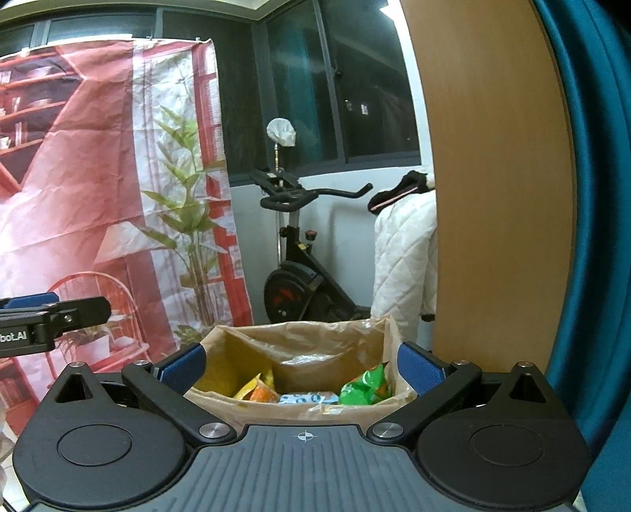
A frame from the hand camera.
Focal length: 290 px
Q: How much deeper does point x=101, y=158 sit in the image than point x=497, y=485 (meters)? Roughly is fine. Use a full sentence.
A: The front-to-back separation from point x=497, y=485 back to point x=101, y=158 is 0.73 m.
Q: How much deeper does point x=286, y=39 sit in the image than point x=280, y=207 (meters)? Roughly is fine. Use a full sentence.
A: The front-to-back separation from point x=280, y=207 back to point x=286, y=39 is 0.40 m.
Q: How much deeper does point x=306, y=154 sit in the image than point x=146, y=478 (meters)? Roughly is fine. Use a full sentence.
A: The front-to-back separation from point x=146, y=478 back to point x=306, y=154 is 1.64 m.
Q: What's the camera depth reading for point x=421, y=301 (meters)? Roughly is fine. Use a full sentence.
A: Seen from the camera, point x=421, y=301 lies at a depth of 0.82 m.
